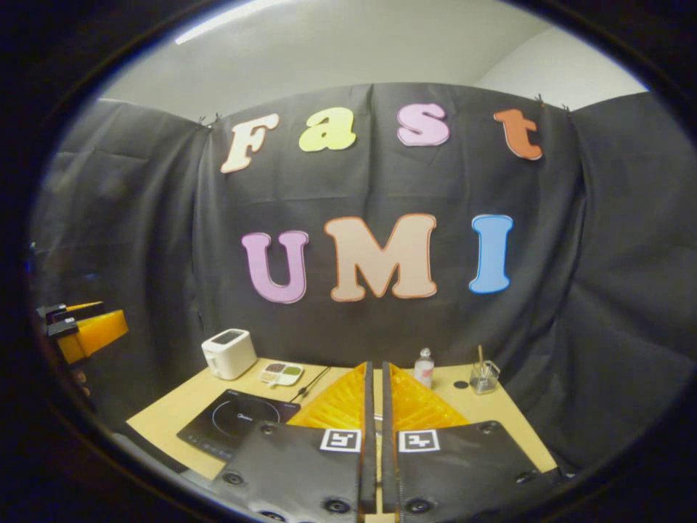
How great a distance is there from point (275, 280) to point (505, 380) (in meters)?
1.073

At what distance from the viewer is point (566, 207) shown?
1.970 ft

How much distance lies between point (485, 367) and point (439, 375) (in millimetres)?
185

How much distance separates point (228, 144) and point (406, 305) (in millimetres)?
1149

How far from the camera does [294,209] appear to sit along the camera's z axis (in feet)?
2.679

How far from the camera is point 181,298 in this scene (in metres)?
0.834

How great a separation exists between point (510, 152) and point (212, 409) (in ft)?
4.778

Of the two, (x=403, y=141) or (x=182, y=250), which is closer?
(x=403, y=141)

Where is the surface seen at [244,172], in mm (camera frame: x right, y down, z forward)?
(-453, -424, 855)

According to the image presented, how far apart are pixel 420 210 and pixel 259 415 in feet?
2.921

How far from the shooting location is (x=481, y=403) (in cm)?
49.8

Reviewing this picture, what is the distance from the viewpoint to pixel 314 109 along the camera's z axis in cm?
79.3

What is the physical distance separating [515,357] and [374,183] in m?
0.964

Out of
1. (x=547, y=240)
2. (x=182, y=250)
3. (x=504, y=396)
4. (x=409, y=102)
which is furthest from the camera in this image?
(x=182, y=250)

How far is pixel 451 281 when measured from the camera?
2.419ft

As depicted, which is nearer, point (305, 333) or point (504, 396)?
point (504, 396)

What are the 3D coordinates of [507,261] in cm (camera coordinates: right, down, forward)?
(56.5, -0.2, 69.5)

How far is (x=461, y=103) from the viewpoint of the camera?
2.299 ft

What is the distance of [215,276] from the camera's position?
89.5 centimetres

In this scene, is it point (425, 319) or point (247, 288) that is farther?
point (247, 288)

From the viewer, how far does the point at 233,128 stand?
88.9 centimetres

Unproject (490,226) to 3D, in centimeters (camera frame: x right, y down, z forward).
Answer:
(49.4, -14.3, 70.2)

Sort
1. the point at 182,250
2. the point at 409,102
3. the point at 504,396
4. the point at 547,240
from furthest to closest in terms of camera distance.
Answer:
the point at 182,250 > the point at 409,102 > the point at 547,240 > the point at 504,396
